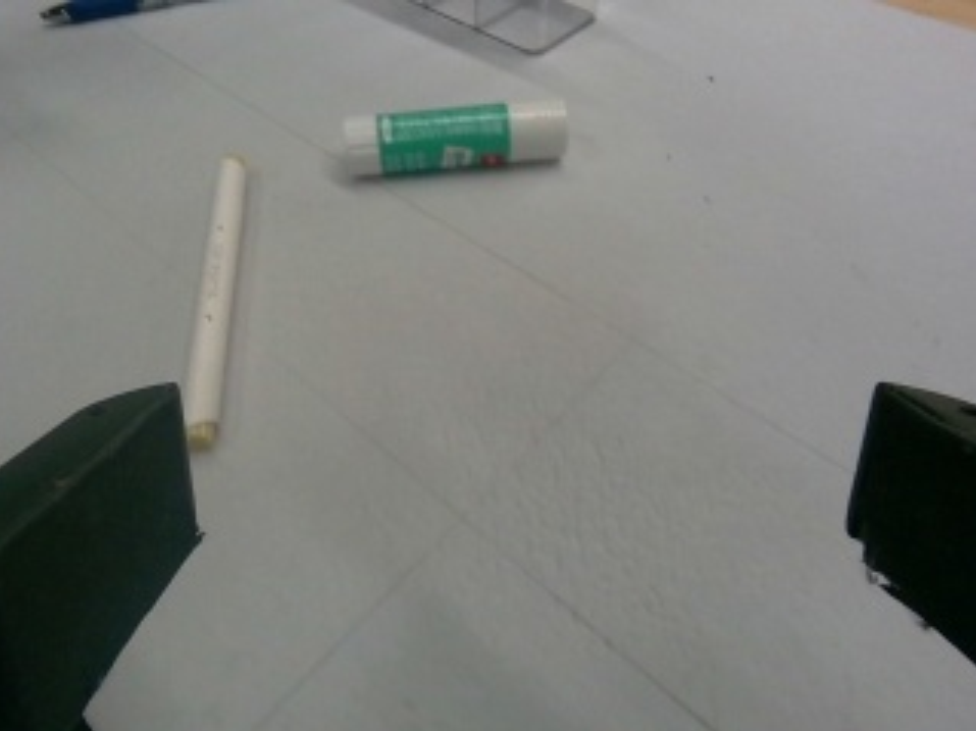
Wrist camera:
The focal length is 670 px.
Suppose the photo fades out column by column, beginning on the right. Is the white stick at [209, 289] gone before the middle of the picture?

no

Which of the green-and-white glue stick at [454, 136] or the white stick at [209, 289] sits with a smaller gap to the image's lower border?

the white stick

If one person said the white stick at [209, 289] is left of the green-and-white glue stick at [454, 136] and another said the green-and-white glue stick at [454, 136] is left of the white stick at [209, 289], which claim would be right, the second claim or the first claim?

the first claim

